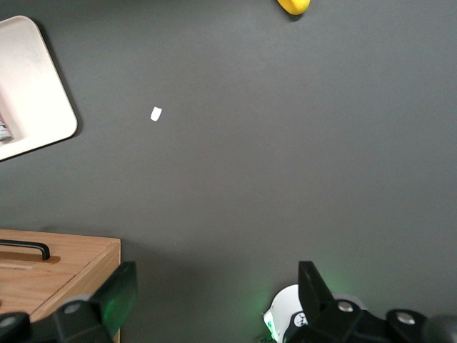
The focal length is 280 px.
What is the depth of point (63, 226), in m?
0.670
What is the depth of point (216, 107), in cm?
62.6
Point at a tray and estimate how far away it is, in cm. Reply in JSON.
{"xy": [37, 112], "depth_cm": 62.5}
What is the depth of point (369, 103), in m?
0.626
